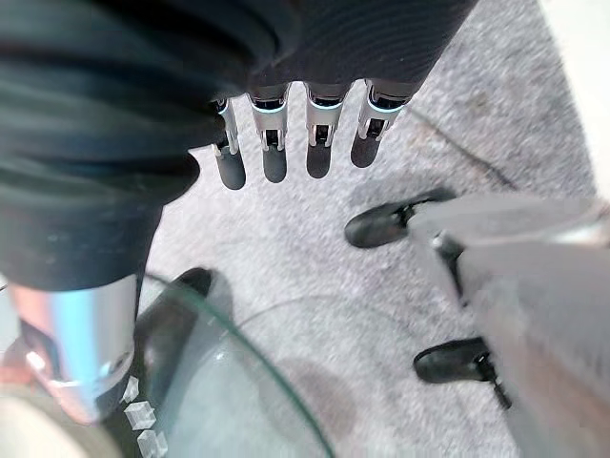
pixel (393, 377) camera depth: 628 millimetres
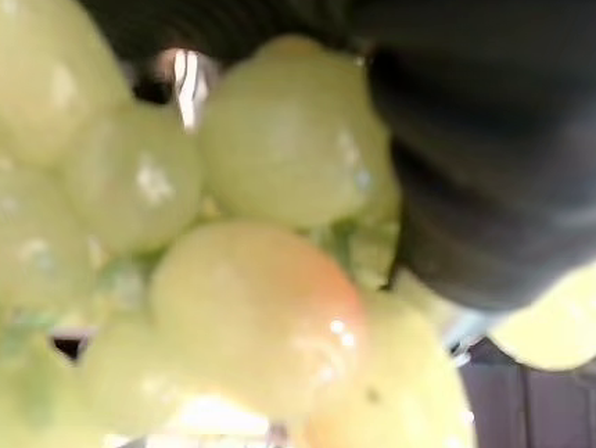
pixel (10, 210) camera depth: 70 millimetres
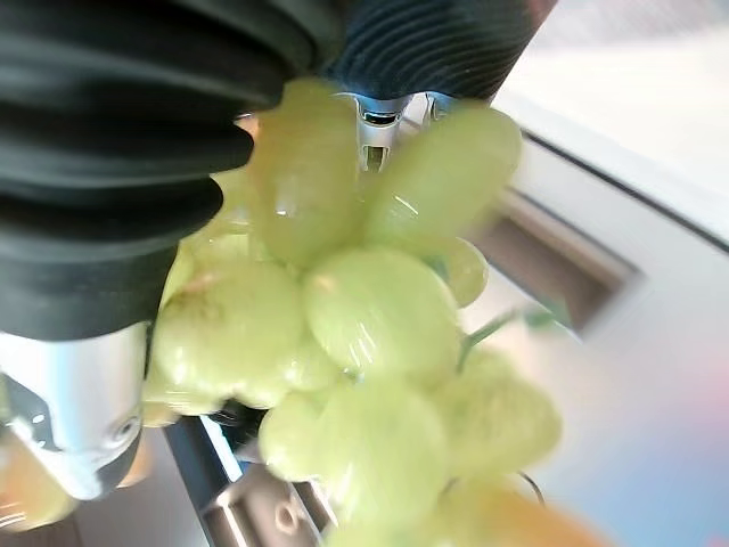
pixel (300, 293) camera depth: 82 millimetres
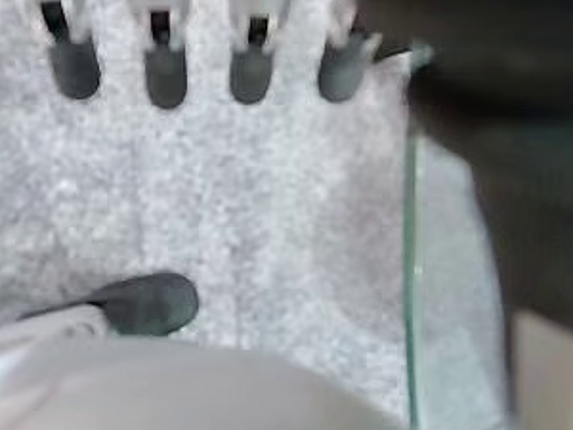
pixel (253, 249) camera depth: 689 millimetres
